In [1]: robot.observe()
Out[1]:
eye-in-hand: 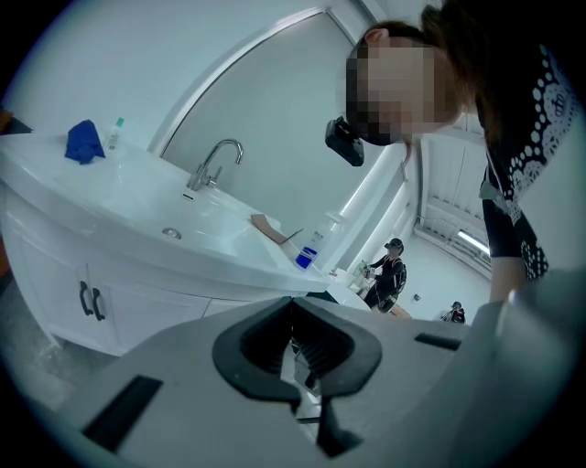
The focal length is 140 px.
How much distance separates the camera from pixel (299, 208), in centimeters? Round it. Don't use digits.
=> One hundred fourteen centimetres
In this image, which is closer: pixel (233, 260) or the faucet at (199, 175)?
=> Pixel (233, 260)
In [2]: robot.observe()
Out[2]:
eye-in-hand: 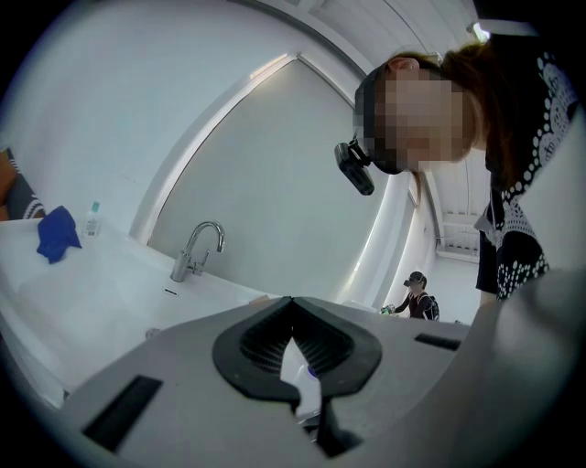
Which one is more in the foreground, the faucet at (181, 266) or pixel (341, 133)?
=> The faucet at (181, 266)
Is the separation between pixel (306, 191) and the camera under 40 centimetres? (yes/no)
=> No
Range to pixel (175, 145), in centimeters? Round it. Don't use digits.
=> Forty centimetres
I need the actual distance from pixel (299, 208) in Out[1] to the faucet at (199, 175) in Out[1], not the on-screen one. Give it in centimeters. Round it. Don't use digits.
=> Eighty centimetres
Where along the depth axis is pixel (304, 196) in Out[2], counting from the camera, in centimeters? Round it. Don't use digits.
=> Eighty-seven centimetres
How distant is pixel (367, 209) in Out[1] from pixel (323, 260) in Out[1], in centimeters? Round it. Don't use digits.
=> Seventy-four centimetres
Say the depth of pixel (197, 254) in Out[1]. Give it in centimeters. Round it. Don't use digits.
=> Nineteen centimetres
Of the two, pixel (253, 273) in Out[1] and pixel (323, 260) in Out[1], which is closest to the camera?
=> Pixel (253, 273) in Out[1]
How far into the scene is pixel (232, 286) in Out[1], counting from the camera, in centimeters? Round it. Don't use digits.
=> Thirty-one centimetres
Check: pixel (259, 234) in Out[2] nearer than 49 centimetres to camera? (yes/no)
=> No
